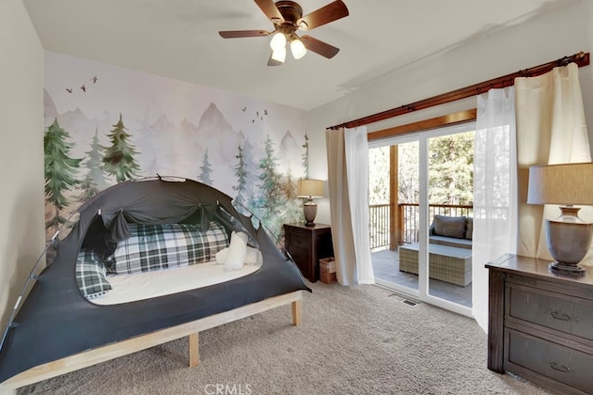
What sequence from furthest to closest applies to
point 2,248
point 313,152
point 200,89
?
1. point 313,152
2. point 200,89
3. point 2,248

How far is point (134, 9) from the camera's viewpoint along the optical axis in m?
1.89

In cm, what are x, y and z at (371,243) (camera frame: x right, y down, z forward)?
(104, 63, 347)

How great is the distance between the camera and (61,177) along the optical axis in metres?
2.46

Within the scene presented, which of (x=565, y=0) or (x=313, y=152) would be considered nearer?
(x=565, y=0)

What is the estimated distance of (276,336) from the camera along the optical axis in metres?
2.20

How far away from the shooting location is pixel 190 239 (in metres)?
2.74

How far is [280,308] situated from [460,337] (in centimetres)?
169

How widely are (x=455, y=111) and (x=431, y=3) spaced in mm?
1021

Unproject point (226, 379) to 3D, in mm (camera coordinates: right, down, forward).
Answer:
(-471, 1236, 1706)

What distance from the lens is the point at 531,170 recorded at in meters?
1.67

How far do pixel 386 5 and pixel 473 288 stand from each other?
2436 mm

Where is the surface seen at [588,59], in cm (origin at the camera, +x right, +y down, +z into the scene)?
(205, -97, 175)

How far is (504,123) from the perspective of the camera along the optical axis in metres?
2.06

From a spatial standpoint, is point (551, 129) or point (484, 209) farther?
point (484, 209)

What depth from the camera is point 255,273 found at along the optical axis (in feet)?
7.24

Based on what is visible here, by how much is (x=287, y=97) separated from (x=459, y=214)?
2654mm

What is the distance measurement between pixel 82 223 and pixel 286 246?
104 inches

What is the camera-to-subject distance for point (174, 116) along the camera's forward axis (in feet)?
9.91

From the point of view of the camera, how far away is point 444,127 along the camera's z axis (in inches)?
103

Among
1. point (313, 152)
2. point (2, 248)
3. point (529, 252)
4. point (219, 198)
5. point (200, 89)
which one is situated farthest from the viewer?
point (313, 152)

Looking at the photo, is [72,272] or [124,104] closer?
[72,272]

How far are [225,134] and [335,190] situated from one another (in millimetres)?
1674
